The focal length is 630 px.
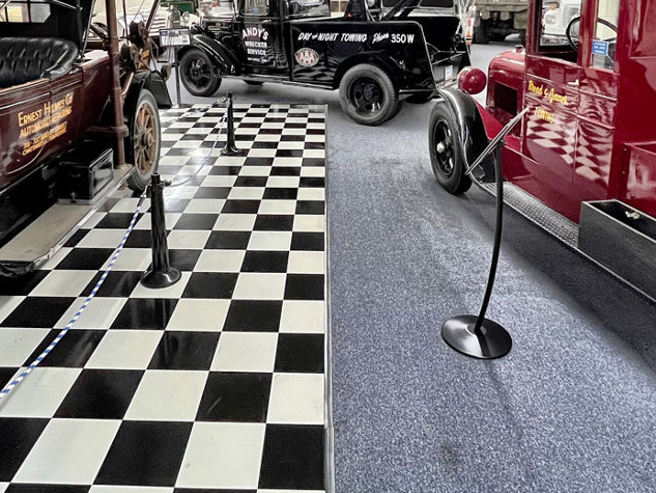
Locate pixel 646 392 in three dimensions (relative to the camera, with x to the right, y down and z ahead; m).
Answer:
(1.31, 0.59, 2.68)

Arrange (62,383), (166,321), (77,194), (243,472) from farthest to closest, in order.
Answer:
(77,194) > (166,321) > (62,383) > (243,472)

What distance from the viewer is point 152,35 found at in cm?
833

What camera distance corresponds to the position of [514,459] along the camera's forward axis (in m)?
2.32

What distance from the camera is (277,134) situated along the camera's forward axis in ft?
23.5

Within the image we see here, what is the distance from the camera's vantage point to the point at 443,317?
3264mm

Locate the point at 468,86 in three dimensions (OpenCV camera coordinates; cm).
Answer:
(107, -122, 474)

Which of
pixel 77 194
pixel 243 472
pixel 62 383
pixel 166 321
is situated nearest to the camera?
pixel 243 472

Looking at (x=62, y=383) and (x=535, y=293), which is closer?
(x=62, y=383)

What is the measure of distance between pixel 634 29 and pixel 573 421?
1854mm

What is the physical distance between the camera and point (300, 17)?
866 cm

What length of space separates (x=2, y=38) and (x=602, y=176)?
4.13 m

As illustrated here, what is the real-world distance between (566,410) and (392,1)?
899 centimetres

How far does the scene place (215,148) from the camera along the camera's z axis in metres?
6.50

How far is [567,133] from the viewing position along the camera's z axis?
11.7ft

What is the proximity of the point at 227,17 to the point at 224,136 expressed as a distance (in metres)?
4.27

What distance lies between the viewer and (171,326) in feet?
10.4

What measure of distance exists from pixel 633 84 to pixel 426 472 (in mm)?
2106

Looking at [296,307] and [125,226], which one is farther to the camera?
[125,226]

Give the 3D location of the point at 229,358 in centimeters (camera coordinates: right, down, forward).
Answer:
(-45, 51, 292)

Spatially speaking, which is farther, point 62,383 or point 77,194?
point 77,194

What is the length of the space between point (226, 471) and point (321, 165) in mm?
4027

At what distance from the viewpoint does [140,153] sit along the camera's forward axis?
16.9 ft
